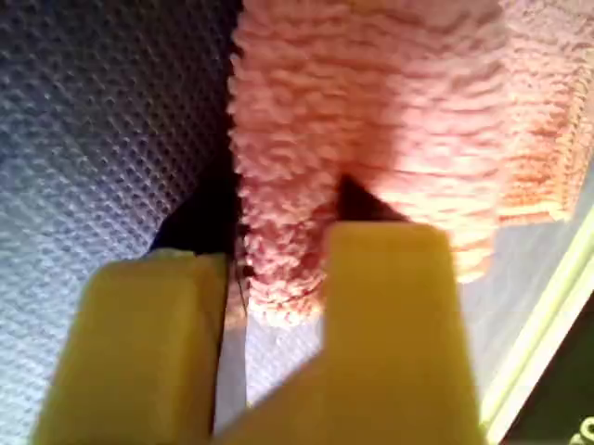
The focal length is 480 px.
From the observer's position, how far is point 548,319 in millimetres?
311

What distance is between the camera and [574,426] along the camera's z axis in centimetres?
37.1

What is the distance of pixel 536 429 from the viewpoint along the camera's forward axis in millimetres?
388

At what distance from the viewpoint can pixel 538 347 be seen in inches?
12.54

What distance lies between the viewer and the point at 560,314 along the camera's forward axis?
31.0cm
